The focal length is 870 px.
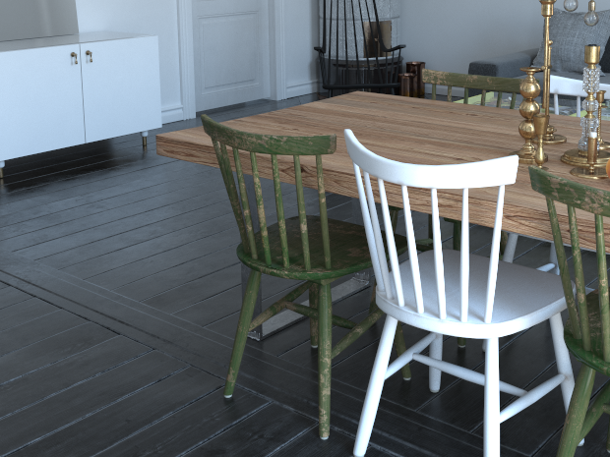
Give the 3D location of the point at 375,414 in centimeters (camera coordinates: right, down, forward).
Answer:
(18, 46, 228)

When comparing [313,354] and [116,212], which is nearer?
[313,354]

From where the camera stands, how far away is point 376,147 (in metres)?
2.45

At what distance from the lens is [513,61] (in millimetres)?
5945

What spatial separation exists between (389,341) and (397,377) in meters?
0.50

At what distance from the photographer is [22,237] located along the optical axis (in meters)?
4.00

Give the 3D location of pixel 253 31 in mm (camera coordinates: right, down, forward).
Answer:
(-430, -1620, 7033)

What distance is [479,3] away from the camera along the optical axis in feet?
22.9

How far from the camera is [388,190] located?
211 centimetres

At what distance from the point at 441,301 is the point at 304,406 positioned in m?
0.72

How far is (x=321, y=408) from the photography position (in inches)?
93.6

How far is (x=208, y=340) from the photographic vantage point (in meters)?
2.94

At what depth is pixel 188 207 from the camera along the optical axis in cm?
439

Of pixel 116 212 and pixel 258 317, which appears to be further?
pixel 116 212

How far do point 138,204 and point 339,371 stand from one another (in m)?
2.04

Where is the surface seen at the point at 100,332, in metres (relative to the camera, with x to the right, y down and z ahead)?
(-0.69, 0.35, 3.03)

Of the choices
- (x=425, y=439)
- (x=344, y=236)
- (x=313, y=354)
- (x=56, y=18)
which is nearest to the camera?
(x=425, y=439)

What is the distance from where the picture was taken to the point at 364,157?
6.43 feet

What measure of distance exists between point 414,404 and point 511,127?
34.7 inches

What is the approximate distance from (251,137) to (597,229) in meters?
0.90

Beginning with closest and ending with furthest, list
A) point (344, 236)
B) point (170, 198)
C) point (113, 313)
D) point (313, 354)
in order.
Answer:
point (344, 236), point (313, 354), point (113, 313), point (170, 198)

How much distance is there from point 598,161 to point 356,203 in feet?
4.06

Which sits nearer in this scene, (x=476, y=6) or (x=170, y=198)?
(x=170, y=198)
